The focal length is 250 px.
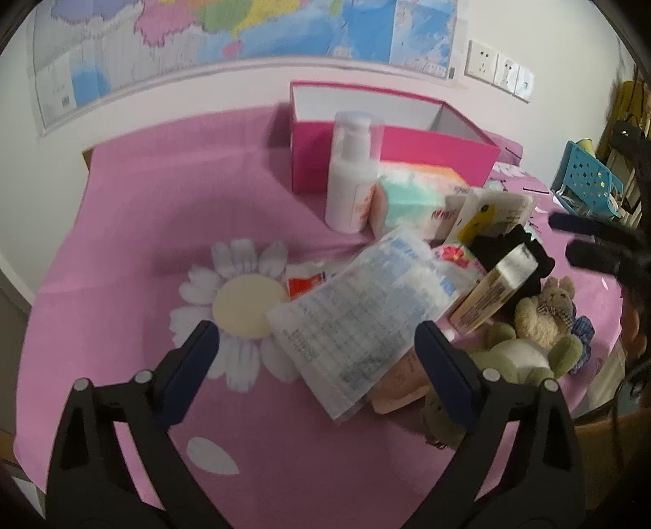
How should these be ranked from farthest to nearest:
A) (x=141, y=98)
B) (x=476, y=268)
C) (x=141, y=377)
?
(x=141, y=98) > (x=476, y=268) > (x=141, y=377)

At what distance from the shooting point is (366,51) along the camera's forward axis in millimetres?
323

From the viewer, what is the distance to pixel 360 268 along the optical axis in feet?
0.59

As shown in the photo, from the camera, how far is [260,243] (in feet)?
0.77

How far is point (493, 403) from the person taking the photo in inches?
1.93

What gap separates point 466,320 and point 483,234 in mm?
111

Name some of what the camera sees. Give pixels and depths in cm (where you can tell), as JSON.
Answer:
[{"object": "clear plastic packet", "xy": [357, 320]}, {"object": "tissue pack", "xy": [410, 195], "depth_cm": 22.8}, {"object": "blue perforated basket", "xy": [585, 179]}, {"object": "beige teddy bear", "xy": [545, 313]}, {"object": "tilted yellow-labelled carton", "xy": [488, 293], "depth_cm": 14.5}, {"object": "white pump bottle", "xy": [349, 182], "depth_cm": 21.7}]

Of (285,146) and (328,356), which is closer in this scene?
(328,356)

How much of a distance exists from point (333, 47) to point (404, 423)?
19.82 inches

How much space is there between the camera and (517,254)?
5.43 inches

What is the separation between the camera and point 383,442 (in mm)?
135

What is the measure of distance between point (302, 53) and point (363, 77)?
0.12 meters

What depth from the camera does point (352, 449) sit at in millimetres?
133

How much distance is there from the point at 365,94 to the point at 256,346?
0.40m

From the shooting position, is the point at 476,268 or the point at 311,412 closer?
the point at 311,412

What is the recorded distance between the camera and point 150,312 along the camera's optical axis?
7.45 inches

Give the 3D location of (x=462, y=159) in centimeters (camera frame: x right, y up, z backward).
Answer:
(19.5, 12.9, -27.7)

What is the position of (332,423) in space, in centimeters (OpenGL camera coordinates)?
(1.1, -11.7, -14.6)
